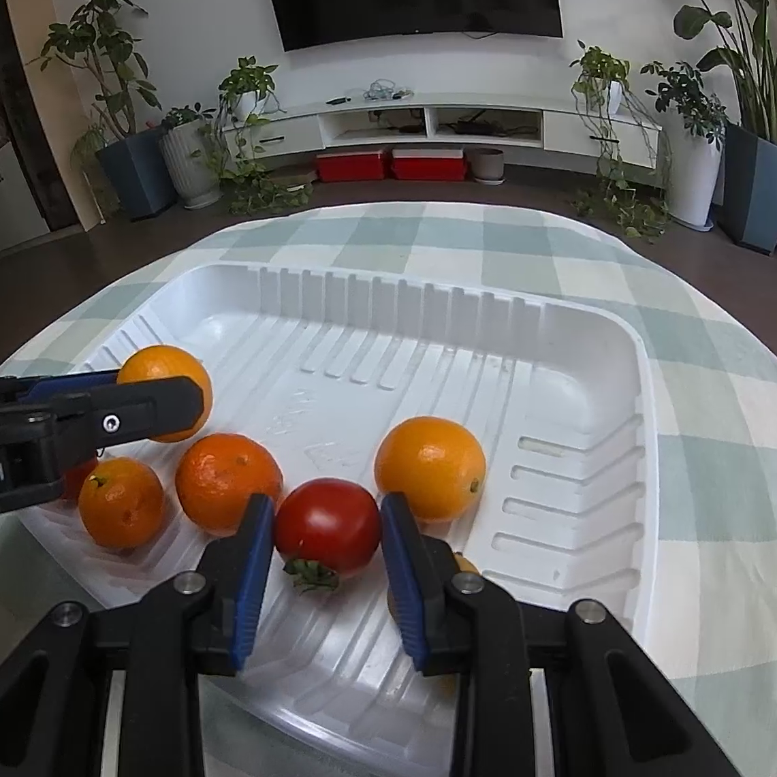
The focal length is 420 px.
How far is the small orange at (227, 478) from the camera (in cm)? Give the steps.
Real size ≈ 3.7 cm
Edges: (182, 507), (269, 453)
Apparent size = sqrt((269 - 182)^2 + (507 - 453)^2) = 102 px
Distance from the camera = focal length * real size / apparent size = 420 * 3.7 / 102 = 15.2 cm
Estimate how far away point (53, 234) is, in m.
2.650
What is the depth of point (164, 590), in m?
0.073
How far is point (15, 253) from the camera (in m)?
2.874
